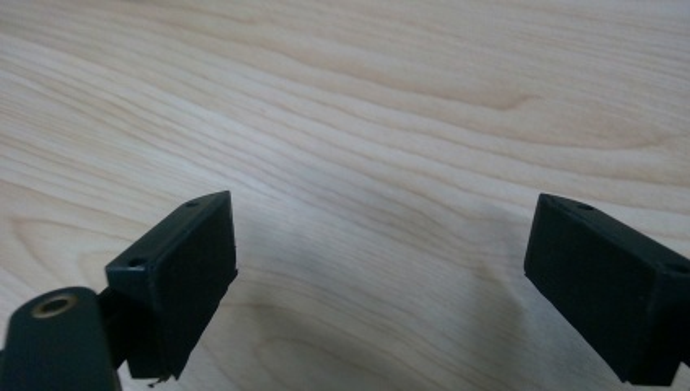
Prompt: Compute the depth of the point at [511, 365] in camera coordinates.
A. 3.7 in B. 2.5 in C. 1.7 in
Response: A

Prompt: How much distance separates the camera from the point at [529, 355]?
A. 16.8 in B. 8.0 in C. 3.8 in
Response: C

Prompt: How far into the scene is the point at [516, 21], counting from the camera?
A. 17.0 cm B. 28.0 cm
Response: A

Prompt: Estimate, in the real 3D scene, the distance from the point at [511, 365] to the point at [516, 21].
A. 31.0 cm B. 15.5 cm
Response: B

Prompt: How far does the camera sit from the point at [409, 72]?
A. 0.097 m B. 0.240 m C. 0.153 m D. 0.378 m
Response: C

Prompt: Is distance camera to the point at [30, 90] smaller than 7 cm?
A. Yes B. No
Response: B

